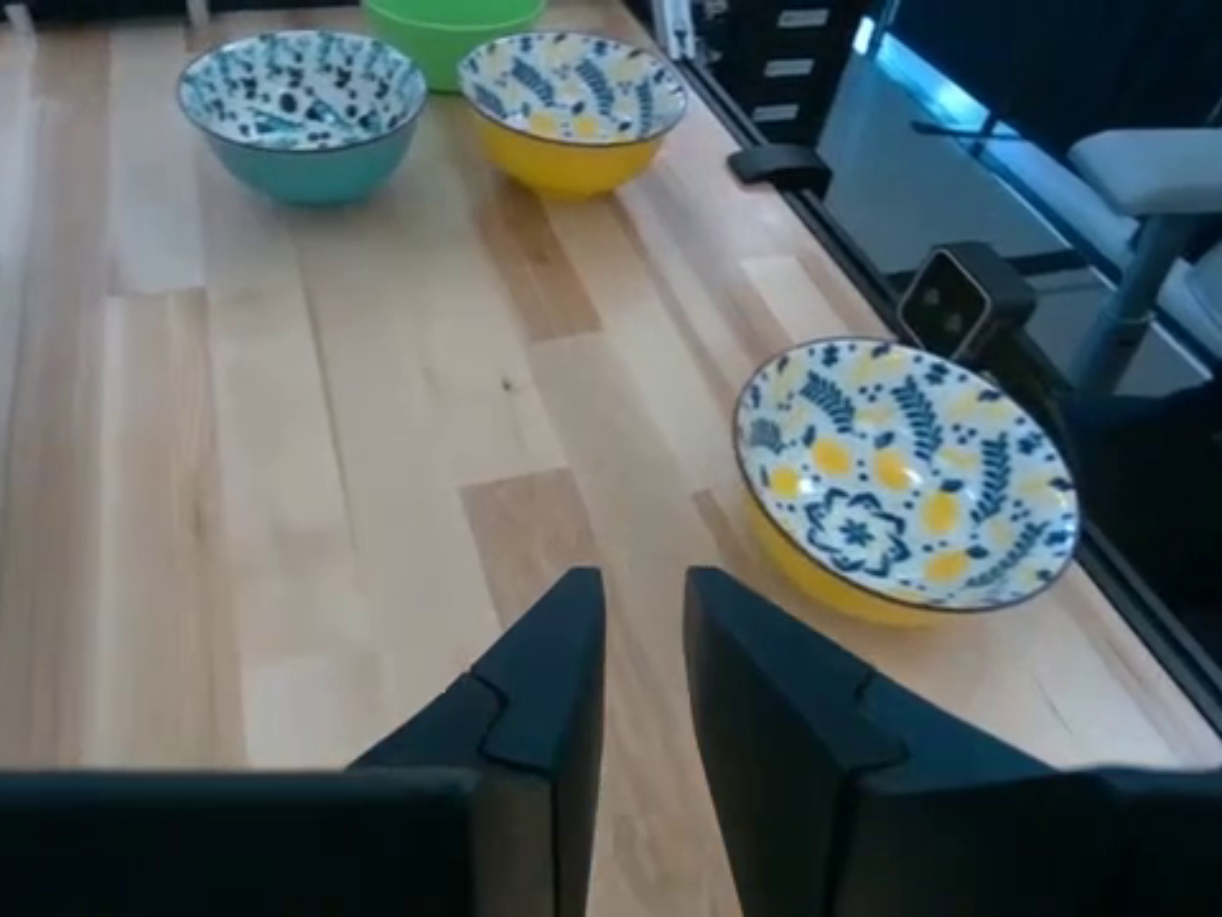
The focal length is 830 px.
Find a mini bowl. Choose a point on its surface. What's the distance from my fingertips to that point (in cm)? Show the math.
Where the fingertips would meet: pixel (649, 611), depth ≈ 11.0 cm
Mini bowl: pixel (576, 98), depth ≈ 48.0 cm
Forward = object depth - fingertip depth = 48.0 - 11.0 = 37.0 cm
Right of the fingertips ≈ -0.8 cm
Down from the fingertips ≈ -23.4 cm
Distance = sqrt(forward^2 + right^2 + down^2) = sqrt(37.0^2 + (-0.8)^2 + (-23.4)^2) = 43.8 cm
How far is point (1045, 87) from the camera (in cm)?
208.7
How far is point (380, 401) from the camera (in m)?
0.35
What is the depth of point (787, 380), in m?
0.32
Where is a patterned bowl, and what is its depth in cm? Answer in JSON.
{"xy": [905, 469], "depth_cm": 33.3}
